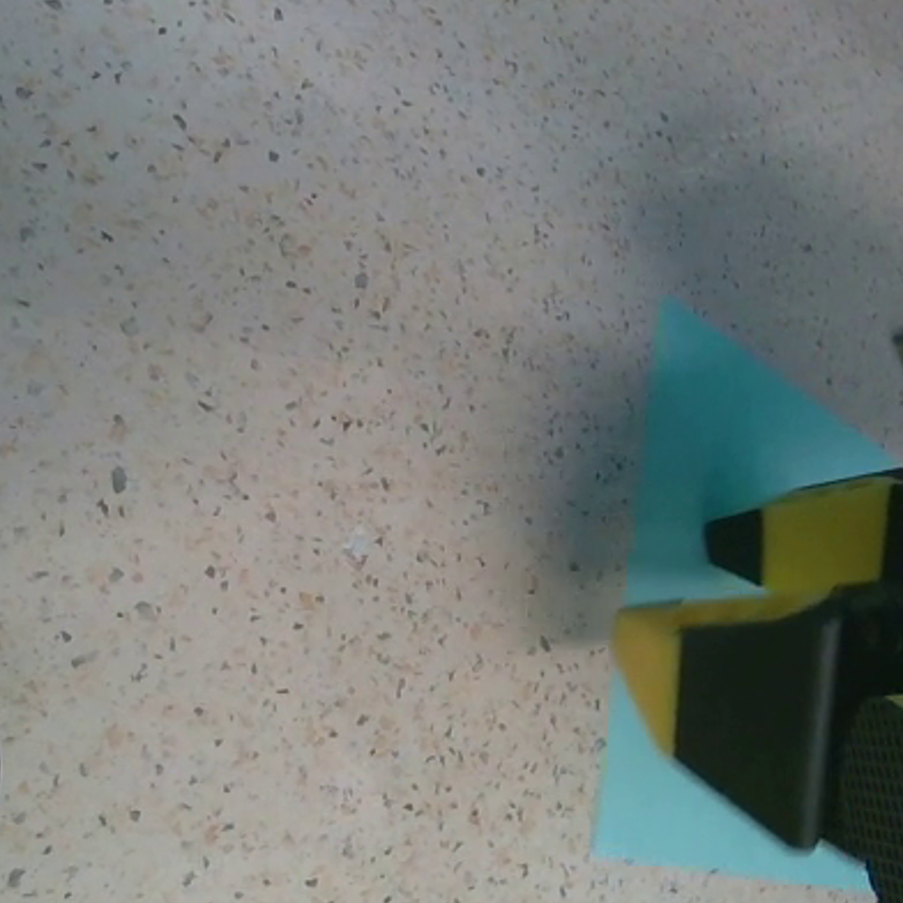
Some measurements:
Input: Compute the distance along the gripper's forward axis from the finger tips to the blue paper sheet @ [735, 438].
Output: 0.235 m.
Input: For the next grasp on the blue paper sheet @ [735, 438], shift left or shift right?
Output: Right.
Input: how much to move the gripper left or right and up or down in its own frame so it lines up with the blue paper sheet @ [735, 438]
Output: 0.121 m right; 0.095 m down.
